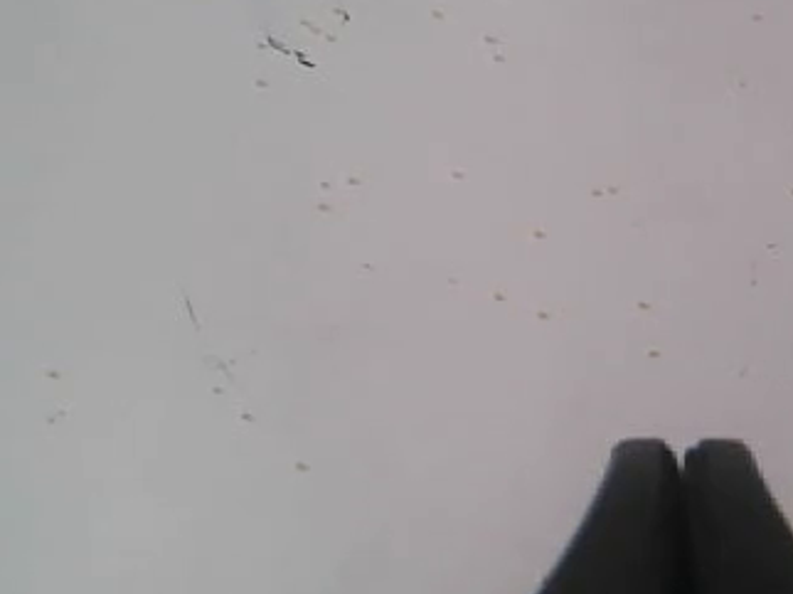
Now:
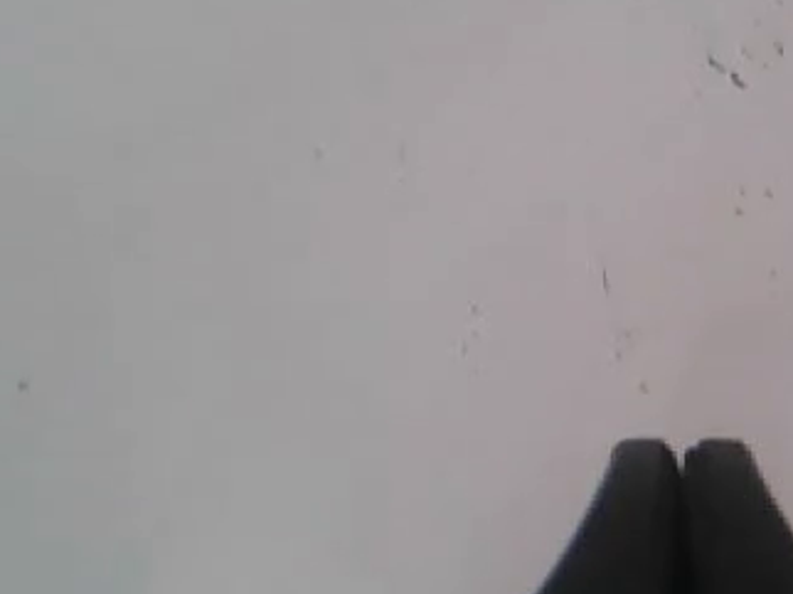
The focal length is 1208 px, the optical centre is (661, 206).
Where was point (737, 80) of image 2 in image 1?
[303, 59]
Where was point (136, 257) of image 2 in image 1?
out of view
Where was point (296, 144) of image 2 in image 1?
out of view
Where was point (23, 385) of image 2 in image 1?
out of view
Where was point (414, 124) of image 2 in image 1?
out of view
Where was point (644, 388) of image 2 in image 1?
[248, 420]
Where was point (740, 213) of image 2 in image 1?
[325, 209]
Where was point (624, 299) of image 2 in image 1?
[215, 330]
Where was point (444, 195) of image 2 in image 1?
out of view
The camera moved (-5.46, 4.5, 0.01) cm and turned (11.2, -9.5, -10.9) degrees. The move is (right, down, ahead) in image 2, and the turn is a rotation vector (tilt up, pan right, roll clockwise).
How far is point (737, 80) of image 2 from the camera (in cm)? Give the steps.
Same point in image 1: (303, 59)
Lens distortion: small
With the camera's turn undone = (303, 59) rotated by (-11.2, 9.5, 10.9) degrees = (525, 252)
Disparity in x = 525 - 737 = -212 px
Pixels from centre = 525 - 661 = -136 px
Depth = (focal length * move right - pixels from centre * move ahead) / disparity = (1208 * (-5.46) - (-136) * 0.01) / (-212) = (-6595.68 - (-1.36)) / (-212) = -6594.32 / (-212) = 31.1 cm
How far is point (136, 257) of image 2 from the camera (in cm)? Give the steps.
Same point in image 1: out of view, so can't triangulate
Depth: about 27.8 cm
